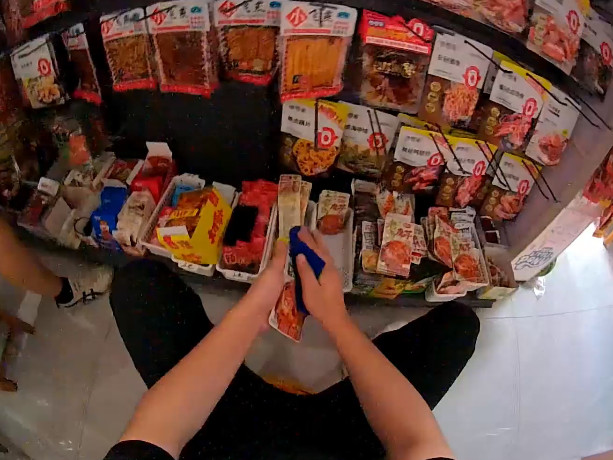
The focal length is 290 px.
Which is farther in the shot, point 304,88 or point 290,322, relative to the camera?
point 304,88

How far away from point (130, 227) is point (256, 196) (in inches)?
15.79

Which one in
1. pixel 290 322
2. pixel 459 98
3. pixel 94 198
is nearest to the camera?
pixel 290 322

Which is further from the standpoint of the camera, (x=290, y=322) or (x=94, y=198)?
(x=94, y=198)

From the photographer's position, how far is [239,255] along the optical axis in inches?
29.15

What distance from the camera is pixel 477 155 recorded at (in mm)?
757

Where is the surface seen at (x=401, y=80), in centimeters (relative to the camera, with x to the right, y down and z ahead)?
(24.0, -35.3, 60.2)

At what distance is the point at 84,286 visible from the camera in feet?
2.494

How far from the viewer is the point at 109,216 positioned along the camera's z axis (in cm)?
76.1

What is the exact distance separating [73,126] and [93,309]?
2.136 ft

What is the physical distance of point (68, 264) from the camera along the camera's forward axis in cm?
73.6

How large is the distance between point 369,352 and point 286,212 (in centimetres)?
59.2

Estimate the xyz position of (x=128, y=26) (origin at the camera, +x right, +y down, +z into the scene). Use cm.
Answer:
(-42.2, -49.9, 47.1)

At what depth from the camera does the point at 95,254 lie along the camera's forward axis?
0.760 m

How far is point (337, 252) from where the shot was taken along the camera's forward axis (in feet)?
3.074

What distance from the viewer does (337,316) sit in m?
0.411

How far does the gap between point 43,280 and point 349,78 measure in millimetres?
1198

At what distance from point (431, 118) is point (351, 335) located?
1.928 ft

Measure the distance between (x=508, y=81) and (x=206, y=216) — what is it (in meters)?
0.877

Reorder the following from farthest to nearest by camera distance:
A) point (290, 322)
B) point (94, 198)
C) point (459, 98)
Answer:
point (94, 198)
point (459, 98)
point (290, 322)

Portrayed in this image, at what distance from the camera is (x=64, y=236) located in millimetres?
720

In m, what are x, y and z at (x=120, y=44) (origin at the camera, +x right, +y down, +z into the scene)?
(-0.473, -0.486, 0.517)
